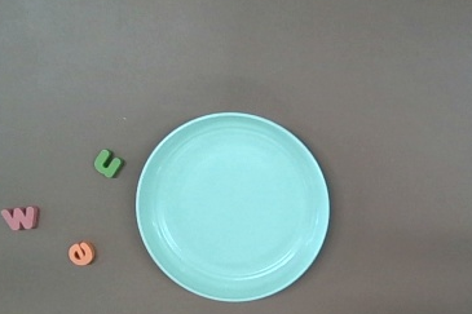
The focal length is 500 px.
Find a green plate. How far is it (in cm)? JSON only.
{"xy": [233, 207], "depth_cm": 53.5}
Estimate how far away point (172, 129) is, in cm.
52.3
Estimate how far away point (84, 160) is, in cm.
52.9
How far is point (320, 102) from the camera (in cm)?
51.8
